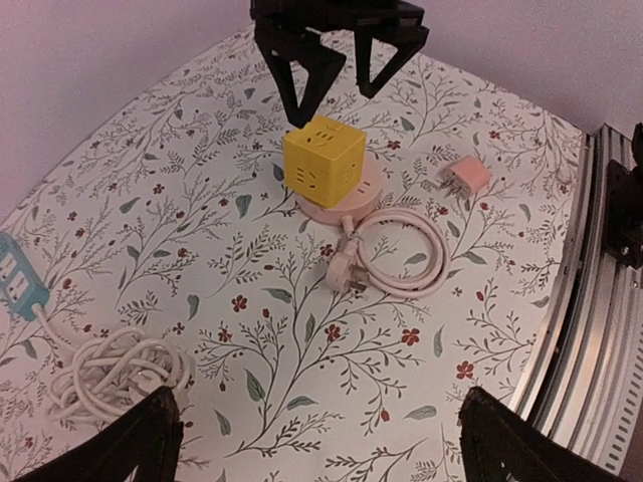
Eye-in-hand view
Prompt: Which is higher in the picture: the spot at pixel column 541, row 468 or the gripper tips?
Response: the gripper tips

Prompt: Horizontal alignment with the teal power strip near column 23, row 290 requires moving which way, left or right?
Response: left

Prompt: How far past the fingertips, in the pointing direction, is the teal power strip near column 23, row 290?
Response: 18.6 centimetres

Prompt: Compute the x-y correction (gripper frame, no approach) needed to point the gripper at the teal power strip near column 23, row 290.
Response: left 35.9 centimetres, then down 10.2 centimetres

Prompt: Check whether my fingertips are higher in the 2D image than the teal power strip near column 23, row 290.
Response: no

